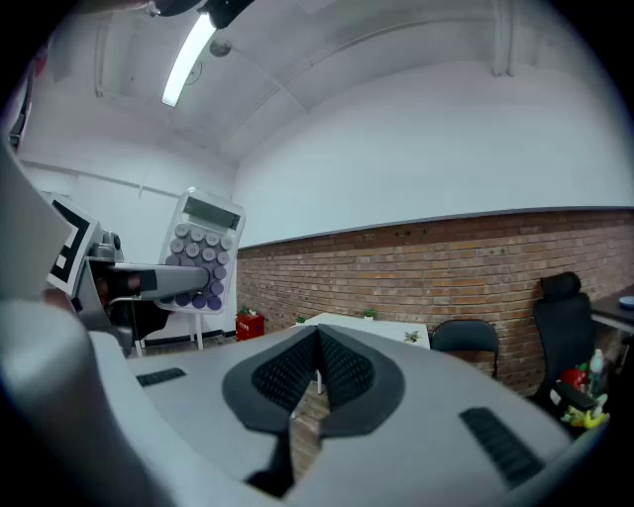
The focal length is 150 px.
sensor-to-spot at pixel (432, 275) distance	2.7 ft
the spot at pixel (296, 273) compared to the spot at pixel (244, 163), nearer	the spot at pixel (296, 273)
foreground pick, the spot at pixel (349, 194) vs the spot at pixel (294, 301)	the spot at pixel (349, 194)
